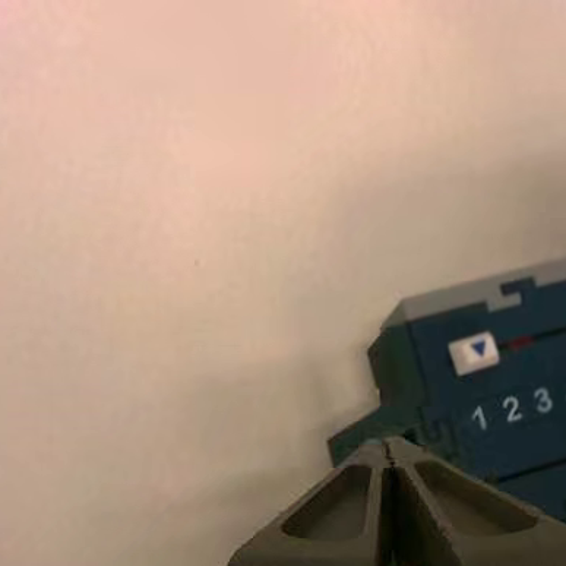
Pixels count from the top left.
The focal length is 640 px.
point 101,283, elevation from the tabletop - 0.0 in
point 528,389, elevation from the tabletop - 3.4 in
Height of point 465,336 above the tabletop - 3.4 in
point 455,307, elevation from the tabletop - 3.4 in
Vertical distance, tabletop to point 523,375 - 3.4 in
